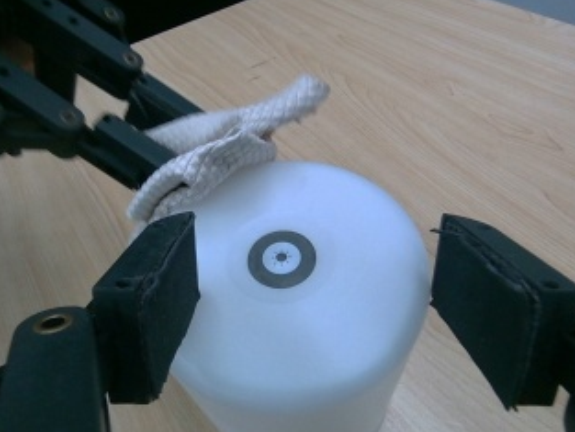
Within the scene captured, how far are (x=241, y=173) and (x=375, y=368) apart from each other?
7.1 centimetres

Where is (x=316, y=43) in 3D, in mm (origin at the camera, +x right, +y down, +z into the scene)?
(32, -188, 434)

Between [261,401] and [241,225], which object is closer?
[261,401]

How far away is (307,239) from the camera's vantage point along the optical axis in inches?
3.76

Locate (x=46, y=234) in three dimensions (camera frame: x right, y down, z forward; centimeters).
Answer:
(-17.5, 1.3, 28.7)

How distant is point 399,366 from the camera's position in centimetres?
8.3

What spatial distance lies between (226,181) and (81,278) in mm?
188

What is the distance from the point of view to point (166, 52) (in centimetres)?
45.0

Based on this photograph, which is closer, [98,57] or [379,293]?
[379,293]

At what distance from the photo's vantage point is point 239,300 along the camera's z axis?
0.09 meters

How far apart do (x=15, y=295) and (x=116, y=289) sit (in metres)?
0.25

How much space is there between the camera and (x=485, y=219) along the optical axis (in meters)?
0.26

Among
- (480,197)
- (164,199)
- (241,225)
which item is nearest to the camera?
(241,225)

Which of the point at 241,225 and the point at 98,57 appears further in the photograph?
the point at 98,57

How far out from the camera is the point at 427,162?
303 mm

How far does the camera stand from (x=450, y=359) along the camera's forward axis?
208 mm

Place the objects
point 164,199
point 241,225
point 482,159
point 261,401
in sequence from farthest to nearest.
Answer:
point 482,159, point 164,199, point 241,225, point 261,401

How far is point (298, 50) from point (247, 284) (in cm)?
38.9

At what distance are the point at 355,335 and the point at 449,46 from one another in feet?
1.35

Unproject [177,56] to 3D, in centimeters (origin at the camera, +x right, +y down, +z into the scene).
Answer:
(-12.3, -17.8, 44.1)

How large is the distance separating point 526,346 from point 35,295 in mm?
277

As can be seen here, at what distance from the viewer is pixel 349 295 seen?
86mm

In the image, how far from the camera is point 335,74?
1.285 ft
